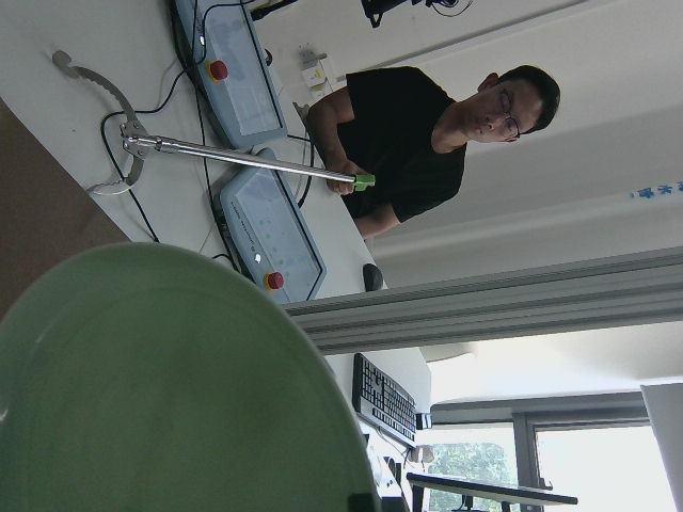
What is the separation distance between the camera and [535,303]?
0.42 m

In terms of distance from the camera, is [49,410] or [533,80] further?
[533,80]

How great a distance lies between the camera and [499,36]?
2.01 m

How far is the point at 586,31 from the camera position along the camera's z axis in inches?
76.04

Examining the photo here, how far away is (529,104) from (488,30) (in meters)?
0.90

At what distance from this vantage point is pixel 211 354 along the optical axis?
0.664 ft

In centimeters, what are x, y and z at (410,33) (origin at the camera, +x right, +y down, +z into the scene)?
(28.8, -94.1, 207.4)

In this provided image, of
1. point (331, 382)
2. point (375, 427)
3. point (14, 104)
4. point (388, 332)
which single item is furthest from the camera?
point (375, 427)

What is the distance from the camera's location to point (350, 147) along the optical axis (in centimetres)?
144.7

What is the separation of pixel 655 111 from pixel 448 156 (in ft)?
3.85

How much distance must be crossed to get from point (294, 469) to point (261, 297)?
0.217 ft

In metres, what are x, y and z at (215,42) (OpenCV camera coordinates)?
(-0.210, -0.359, 0.822)

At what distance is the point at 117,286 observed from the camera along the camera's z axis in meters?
0.20

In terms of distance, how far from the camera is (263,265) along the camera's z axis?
84.3cm

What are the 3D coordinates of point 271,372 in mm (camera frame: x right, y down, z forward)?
(-27, 45, 194)

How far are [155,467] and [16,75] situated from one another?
1.638ft

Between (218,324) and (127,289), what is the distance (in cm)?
4.1

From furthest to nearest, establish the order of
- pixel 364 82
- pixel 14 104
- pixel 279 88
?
pixel 364 82
pixel 279 88
pixel 14 104

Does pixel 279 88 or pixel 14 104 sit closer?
pixel 14 104

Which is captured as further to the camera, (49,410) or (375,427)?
(375,427)

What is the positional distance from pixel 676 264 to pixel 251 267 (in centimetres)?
59.2

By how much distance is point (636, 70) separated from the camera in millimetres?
1975

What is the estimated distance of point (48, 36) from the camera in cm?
56.2
